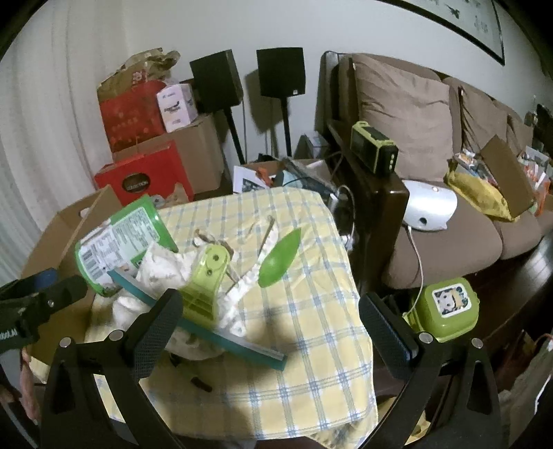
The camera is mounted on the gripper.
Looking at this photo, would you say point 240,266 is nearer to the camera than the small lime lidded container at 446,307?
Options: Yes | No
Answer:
Yes
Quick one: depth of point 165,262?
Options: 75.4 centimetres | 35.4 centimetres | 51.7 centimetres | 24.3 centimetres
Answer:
24.3 centimetres
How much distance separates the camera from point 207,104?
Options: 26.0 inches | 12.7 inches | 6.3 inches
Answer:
26.0 inches
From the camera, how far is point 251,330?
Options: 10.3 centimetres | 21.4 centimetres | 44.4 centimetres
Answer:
21.4 centimetres
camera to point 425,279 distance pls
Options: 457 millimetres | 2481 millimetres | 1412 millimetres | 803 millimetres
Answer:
457 millimetres
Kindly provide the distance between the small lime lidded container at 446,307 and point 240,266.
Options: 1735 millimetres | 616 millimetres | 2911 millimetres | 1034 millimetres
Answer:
616 millimetres
